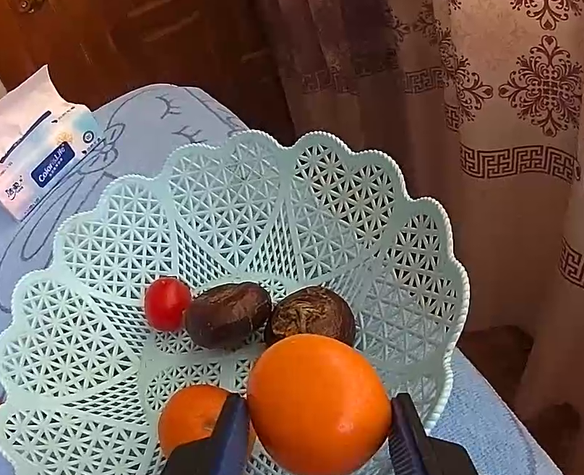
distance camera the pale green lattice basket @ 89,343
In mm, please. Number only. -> 216
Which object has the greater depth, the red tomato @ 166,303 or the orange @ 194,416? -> red tomato
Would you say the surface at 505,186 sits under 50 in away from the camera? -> Yes
